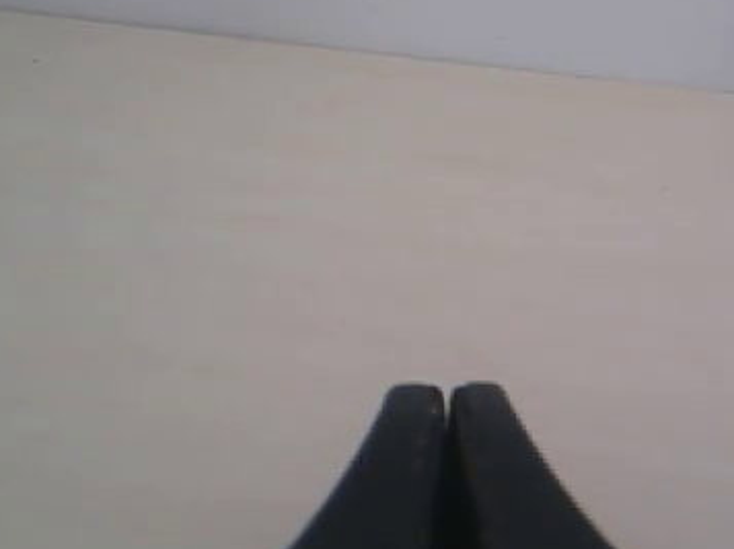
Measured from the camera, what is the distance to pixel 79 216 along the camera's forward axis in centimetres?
52.3

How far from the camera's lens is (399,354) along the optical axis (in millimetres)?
440

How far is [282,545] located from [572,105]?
1.258 ft

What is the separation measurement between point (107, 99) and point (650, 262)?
34.3cm

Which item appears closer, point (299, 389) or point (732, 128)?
point (299, 389)

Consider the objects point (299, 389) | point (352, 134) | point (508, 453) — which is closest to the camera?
point (508, 453)

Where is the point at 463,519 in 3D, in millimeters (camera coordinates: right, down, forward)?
(9, 22, 95)

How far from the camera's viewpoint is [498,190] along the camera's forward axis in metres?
0.554

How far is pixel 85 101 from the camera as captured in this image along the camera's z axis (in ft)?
2.055

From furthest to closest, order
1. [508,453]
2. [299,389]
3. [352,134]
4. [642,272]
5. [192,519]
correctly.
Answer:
[352,134]
[642,272]
[299,389]
[192,519]
[508,453]

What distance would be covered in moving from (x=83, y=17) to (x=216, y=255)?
318mm

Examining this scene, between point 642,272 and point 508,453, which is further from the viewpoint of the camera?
point 642,272

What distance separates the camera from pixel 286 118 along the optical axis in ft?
2.027

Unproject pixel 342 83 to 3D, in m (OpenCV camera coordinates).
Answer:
(-0.017, -0.126, 0.661)

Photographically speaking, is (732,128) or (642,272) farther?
(732,128)

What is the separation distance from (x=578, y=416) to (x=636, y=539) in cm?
6.1

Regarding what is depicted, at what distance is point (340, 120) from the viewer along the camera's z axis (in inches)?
24.32

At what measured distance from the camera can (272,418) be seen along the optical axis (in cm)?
40.8

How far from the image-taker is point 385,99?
0.644 meters

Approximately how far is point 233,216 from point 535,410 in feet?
0.643

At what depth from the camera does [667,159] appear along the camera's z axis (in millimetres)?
588

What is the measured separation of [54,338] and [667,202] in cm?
32.1

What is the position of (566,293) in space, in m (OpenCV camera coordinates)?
(0.095, 0.009, 0.479)
